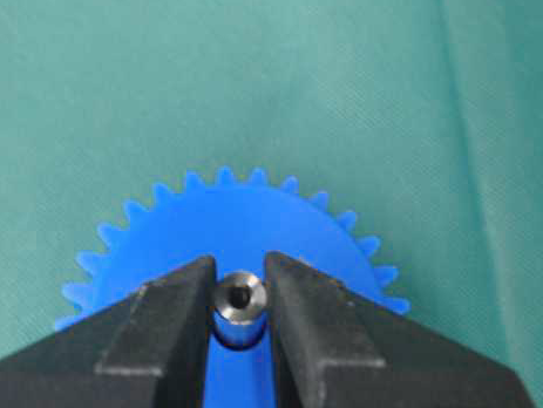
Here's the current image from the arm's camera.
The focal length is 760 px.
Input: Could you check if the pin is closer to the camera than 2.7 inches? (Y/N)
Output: N
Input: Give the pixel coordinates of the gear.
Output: (x=232, y=224)
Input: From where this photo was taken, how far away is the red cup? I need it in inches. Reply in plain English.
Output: I don't see a red cup.
